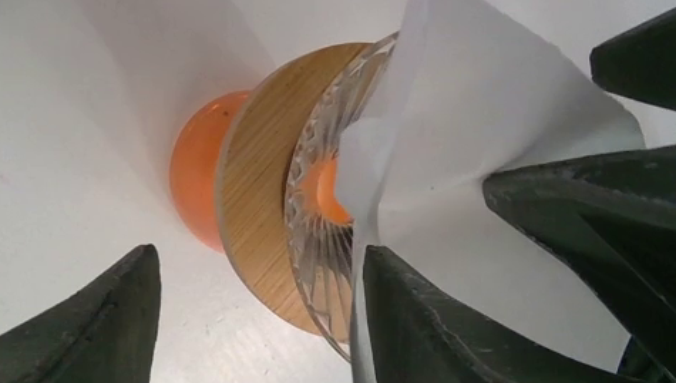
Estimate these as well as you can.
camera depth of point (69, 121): 29cm
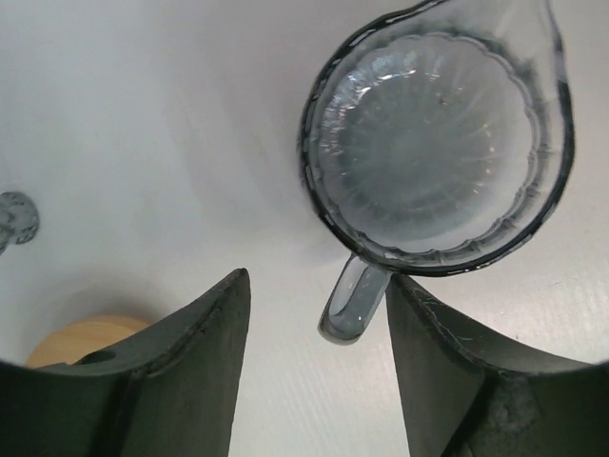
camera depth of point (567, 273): 20cm
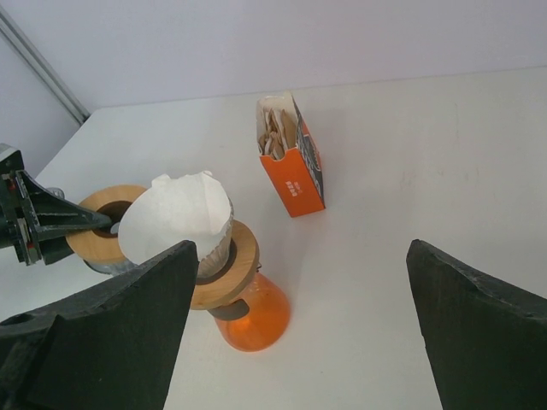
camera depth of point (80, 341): 7cm
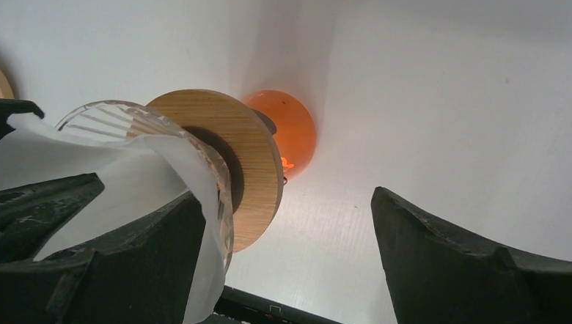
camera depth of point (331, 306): 35cm
